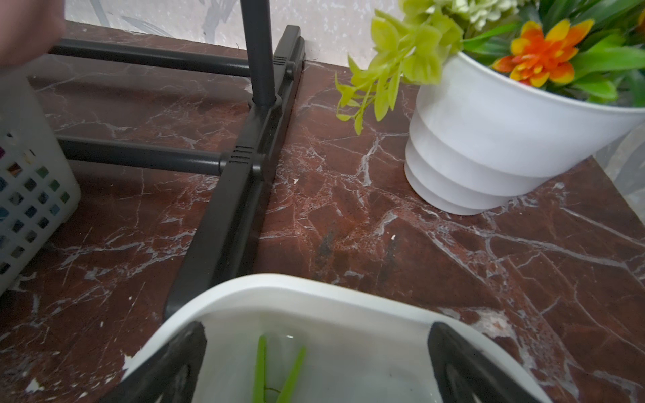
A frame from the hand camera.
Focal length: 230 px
Cam-frame TCP up/down to face the green clothespin at <260, 373>: Down.
the green clothespin at <260, 373> left/right of gripper: Left.
the white tray at <314, 290> range from camera: 0.103 metres.
the green clothespin at <260, 373> along-axis offset from the fingertips: 0.010 metres.
end effector centering move for the white tray at <314, 290>: Left: 0.001 metres, then up: 0.009 metres.
